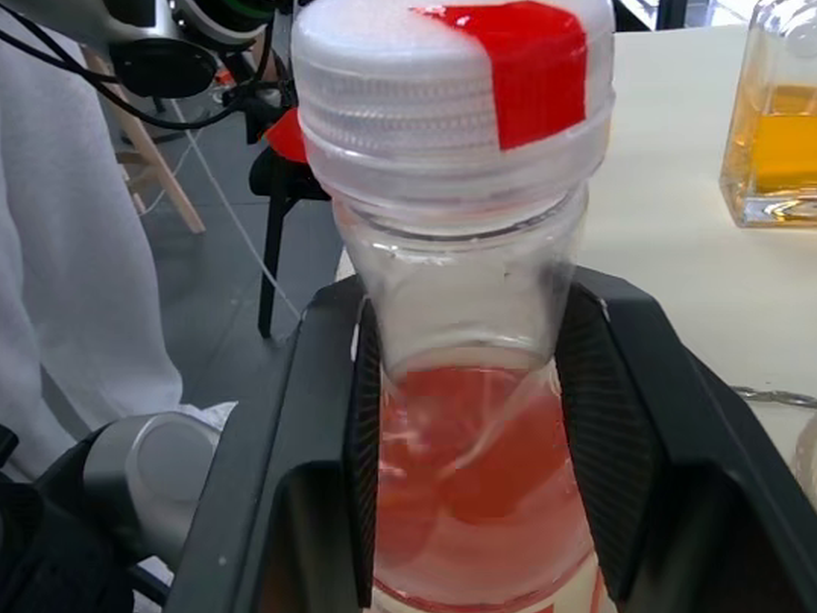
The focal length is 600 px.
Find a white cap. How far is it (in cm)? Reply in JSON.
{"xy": [398, 117], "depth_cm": 5.9}
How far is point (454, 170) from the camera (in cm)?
6.1
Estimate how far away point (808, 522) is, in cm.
5.4
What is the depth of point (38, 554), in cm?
31.0
